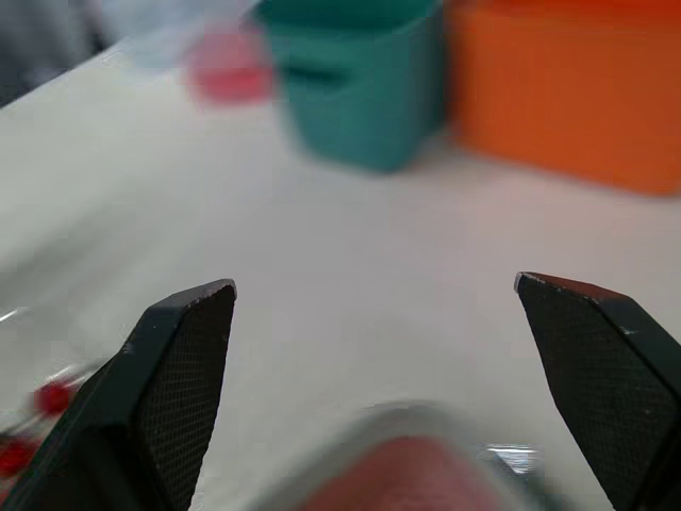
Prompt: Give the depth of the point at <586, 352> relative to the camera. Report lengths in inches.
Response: 2.9 in

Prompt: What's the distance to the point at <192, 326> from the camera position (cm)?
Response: 7.3 cm

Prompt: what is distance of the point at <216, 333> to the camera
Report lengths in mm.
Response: 84 mm

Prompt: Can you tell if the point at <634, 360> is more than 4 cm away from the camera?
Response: yes

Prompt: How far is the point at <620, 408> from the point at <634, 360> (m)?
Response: 0.009 m

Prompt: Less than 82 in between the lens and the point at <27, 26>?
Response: yes

